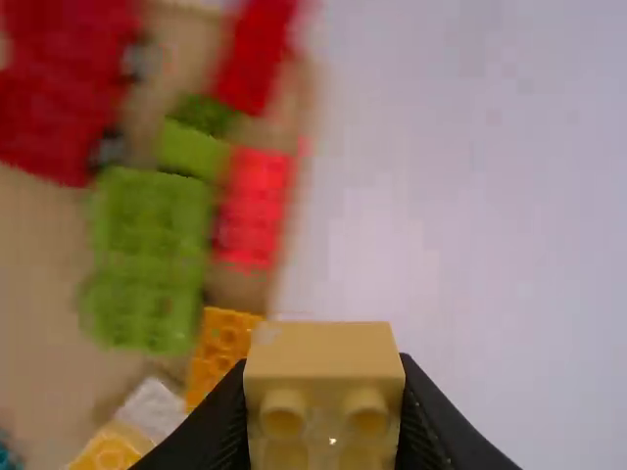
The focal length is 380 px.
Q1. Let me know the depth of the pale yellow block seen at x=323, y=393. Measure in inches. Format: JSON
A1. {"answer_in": 3.1}

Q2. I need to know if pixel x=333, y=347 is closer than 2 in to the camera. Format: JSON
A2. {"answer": false}

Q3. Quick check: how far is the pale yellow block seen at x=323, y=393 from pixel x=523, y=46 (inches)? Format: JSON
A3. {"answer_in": 9.0}

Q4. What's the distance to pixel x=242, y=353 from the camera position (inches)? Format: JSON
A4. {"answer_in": 8.0}

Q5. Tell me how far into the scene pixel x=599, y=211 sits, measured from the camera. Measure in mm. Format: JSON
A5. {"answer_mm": 236}

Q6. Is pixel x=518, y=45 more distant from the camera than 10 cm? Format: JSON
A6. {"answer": true}

